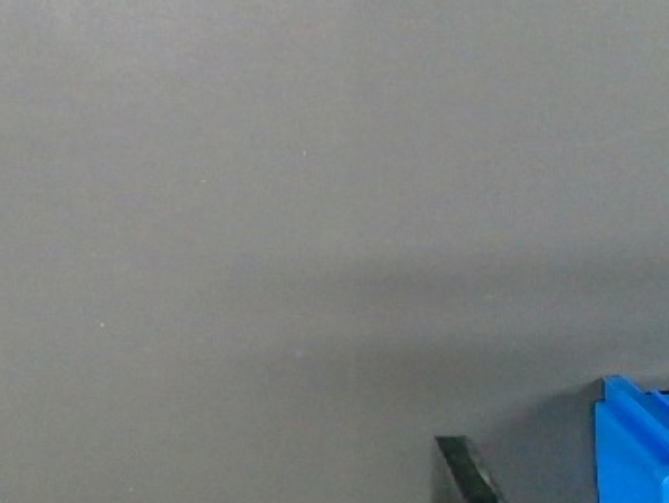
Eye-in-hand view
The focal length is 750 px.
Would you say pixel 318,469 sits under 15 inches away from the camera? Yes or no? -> no
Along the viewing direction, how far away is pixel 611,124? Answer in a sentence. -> The depth is 23.2 inches.
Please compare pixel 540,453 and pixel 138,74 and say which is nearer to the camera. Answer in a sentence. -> That would be pixel 138,74.
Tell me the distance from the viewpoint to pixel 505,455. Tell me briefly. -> 25.4 inches from the camera.
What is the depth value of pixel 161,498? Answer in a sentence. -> It's roughly 24.8 inches from the lens.
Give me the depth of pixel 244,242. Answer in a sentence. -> That's 23.1 inches.
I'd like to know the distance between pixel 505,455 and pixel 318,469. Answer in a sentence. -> My estimate is 6.1 inches.
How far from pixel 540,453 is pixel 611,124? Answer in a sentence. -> It's about 10.8 inches.
